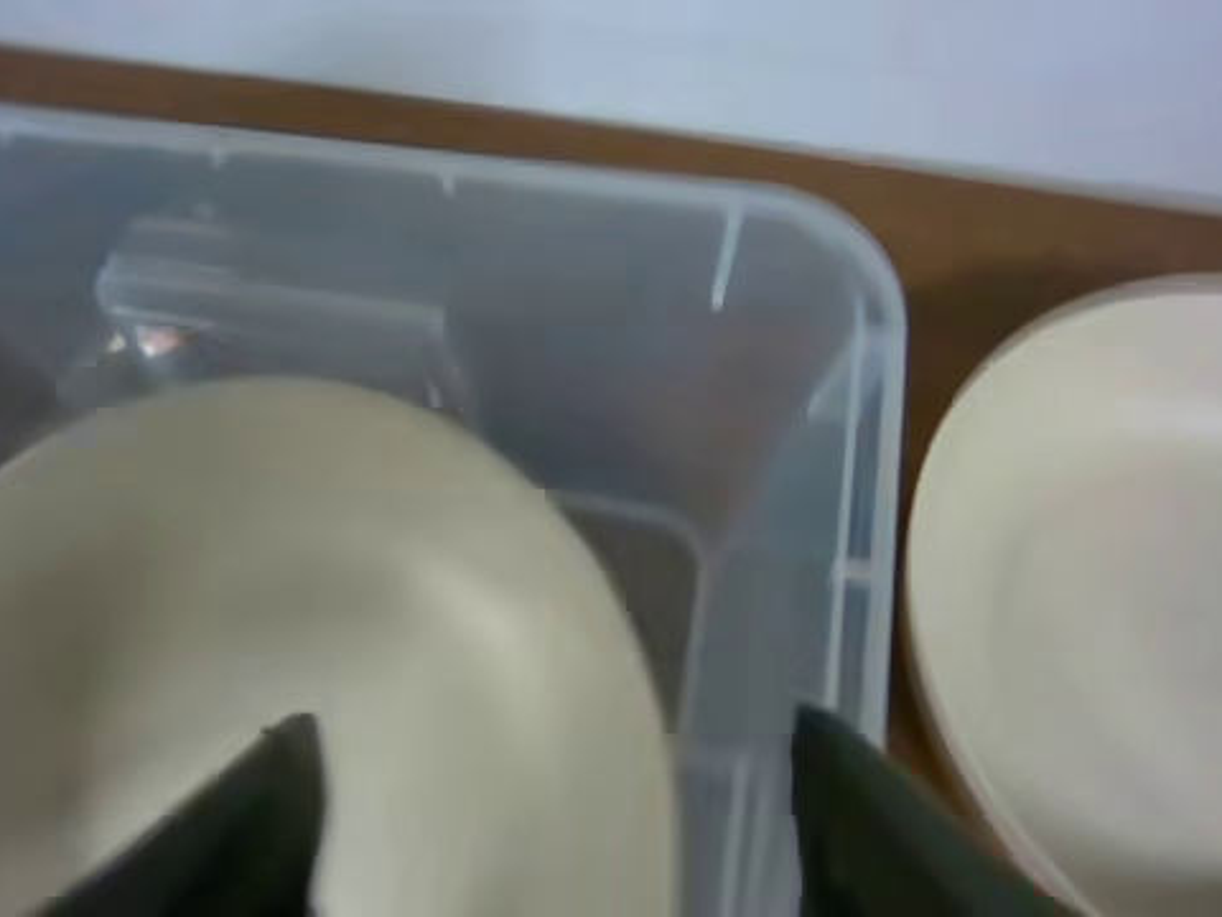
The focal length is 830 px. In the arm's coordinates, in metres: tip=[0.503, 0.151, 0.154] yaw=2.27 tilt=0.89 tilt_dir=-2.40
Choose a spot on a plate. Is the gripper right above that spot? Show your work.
Plate: pixel (1136, 536)
Going straight down, the gripper lands at: (563, 825)
Error right in the image ≈ 0.186 m
Error up in the image ≈ 0.086 m
Image right, in the arm's axes = (cos(yaw), sin(yaw)) = (cos(2.27), sin(2.27)) = (-0.644, 0.765)
Image up, in the arm's axes = (-sin(yaw), cos(yaw)) = (-0.765, -0.644)
Move = error right * image right + error up * image up = 0.186 * (-0.644, 0.765) + 0.086 * (-0.765, -0.644) = (-0.186, 0.087) m
Target = tip + move = (0.503, 0.151) + (-0.186, 0.087) = (0.317, 0.238) m
Length of the move = sqrt((-0.186)^2 + 0.087^2) = 0.205 m
Lined up (within 0.02 m)? 0.205 >= 0.02, so no
